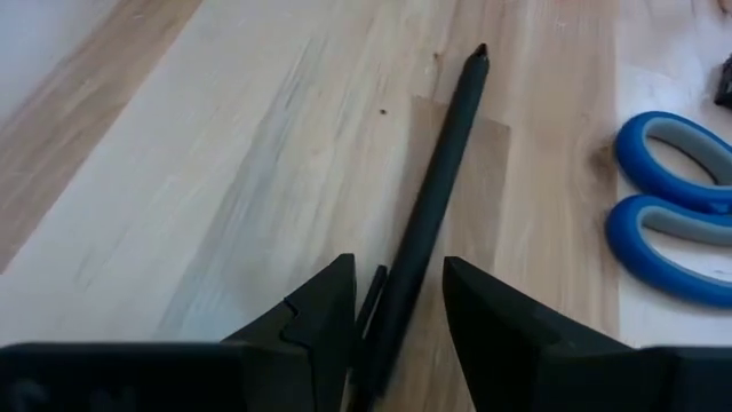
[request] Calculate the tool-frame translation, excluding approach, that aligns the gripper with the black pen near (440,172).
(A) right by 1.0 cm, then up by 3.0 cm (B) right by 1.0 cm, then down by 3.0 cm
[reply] A
